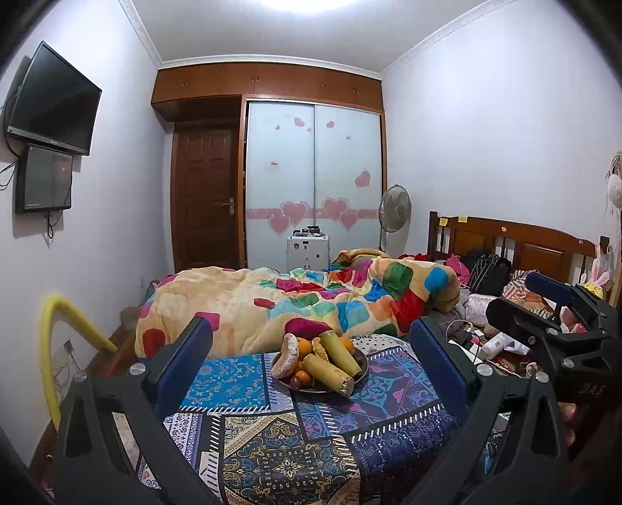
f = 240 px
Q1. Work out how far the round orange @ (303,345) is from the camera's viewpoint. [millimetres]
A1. Maybe 467 millimetres.

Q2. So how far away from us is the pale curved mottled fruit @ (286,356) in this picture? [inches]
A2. Looks like 16.4 inches.

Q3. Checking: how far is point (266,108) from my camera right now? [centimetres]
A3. It's 206.7 centimetres away.

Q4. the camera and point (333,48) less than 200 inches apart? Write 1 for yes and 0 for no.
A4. 1

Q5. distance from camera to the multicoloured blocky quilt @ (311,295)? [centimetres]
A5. 98.2 centimetres.

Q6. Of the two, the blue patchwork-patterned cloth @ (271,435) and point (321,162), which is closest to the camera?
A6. It looks like the blue patchwork-patterned cloth @ (271,435) is nearer.

